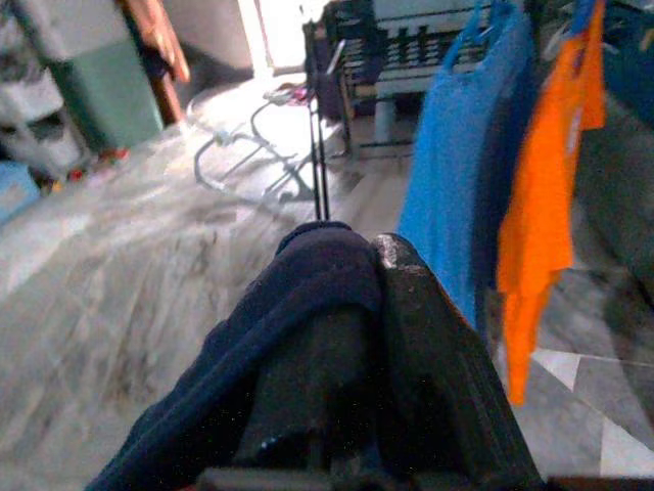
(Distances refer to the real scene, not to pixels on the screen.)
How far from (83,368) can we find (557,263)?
1158 millimetres

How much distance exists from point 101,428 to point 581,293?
4.072 feet

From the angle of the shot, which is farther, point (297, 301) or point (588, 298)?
point (588, 298)

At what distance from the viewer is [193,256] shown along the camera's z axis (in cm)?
143.9

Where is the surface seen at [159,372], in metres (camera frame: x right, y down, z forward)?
(-0.433, 0.342, 1.065)

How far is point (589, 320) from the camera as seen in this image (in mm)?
1016

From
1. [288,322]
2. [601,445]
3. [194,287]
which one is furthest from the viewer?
[194,287]

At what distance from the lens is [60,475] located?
894mm

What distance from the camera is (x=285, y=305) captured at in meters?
0.063

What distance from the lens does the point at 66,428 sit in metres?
0.978

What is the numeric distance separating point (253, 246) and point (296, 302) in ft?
4.585

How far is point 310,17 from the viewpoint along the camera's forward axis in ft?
3.714

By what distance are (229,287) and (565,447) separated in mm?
942

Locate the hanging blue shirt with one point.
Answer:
[450, 174]

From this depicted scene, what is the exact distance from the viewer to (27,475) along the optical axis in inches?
35.58

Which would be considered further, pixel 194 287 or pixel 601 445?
pixel 194 287

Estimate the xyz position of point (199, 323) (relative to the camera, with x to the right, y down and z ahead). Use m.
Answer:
(-0.365, 0.238, 1.182)

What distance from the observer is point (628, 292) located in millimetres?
1065
